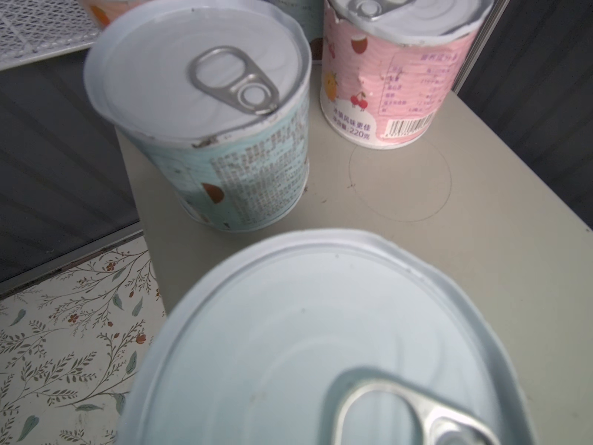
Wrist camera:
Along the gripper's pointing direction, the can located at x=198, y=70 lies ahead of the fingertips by 1.5 in.
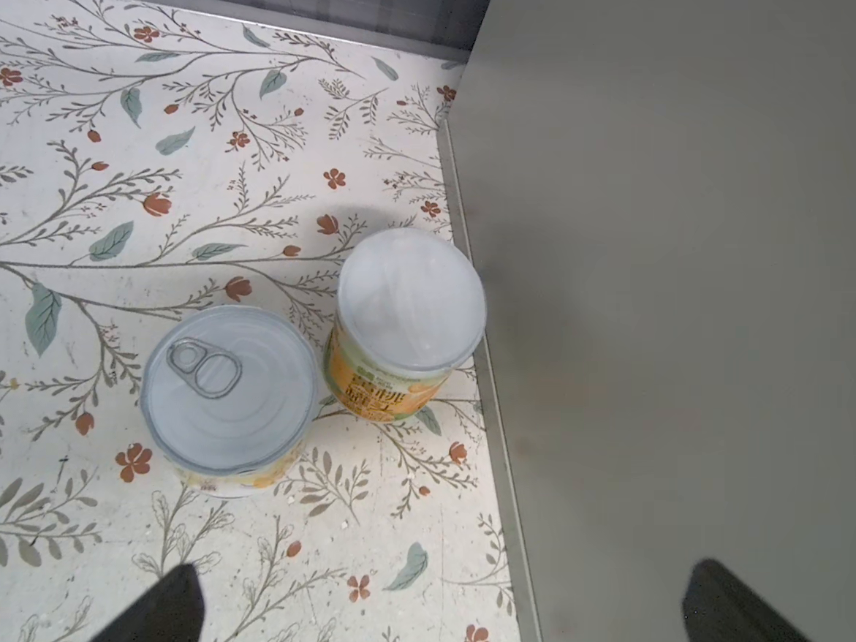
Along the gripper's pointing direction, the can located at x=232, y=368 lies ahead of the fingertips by 5.1 in.
